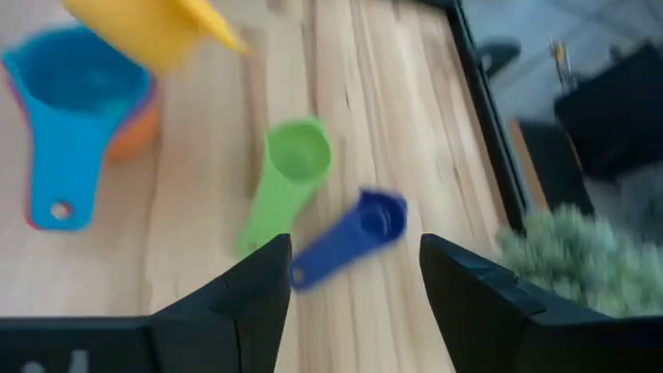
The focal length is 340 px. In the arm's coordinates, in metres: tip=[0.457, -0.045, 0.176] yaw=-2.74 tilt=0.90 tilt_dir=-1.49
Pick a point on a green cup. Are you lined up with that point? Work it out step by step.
Green cup: at (297, 146)
Where the gripper would land, going straight down: (254, 313)
Error right in the picture ≈ 0.017 m
Error up in the picture ≈ 0.138 m
Picture right, in the arm's axes = (cos(yaw), sin(yaw)) = (cos(-2.74), sin(-2.74)) = (-0.920, -0.391)
Picture up, in the arm's axes = (-sin(yaw), cos(yaw)) = (0.391, -0.920)
Move = error right × picture right + error up × picture up = 0.017 × (-0.920, -0.391) + 0.138 × (0.391, -0.920) = (0.038, -0.134) m
New position = tip + move = (0.457, -0.045) + (0.038, -0.134) = (0.495, -0.179) m
Length of the move = √(0.038² + (-0.134)²) = 0.139 m
Lined up (within 0.02 m)? 0.139 ≥ 0.02, so no
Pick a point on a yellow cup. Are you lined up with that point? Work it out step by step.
Yellow cup: at (152, 29)
Where the gripper would land, going straight down: (254, 313)
Error right in the picture ≈ -0.088 m
Error up in the picture ≈ 0.105 m
Picture right, in the arm's axes = (cos(yaw), sin(yaw)) = (cos(-2.74), sin(-2.74)) = (-0.920, -0.391)
Picture up, in the arm's axes = (-sin(yaw), cos(yaw)) = (0.391, -0.920)
Move = error right × picture right + error up × picture up = -0.088 × (-0.920, -0.391) + 0.105 × (0.391, -0.920) = (0.122, -0.062) m
New position = tip + move = (0.457, -0.045) + (0.122, -0.062) = (0.579, -0.107) m
Length of the move = √(0.122² + (-0.062)²) = 0.137 m
Lined up (within 0.02 m)? 0.137 ≥ 0.02, so no
